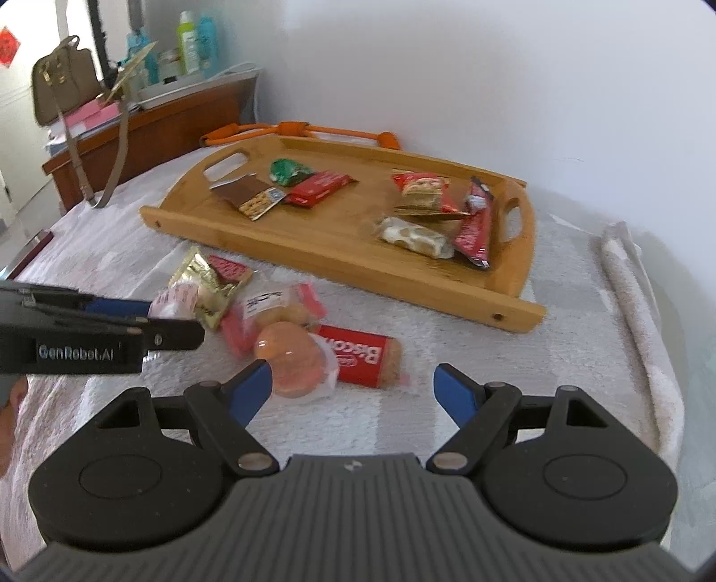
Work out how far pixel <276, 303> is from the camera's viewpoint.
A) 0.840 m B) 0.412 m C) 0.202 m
C) 0.202 m
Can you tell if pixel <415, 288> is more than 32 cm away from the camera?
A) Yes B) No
B) No
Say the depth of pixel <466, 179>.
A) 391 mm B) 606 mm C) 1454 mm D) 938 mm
A) 391 mm
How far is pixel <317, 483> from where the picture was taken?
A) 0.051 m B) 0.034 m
A) 0.051 m
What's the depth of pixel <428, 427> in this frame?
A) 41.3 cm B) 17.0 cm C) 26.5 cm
B) 17.0 cm
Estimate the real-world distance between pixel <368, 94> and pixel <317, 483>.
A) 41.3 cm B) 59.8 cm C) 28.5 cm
B) 59.8 cm
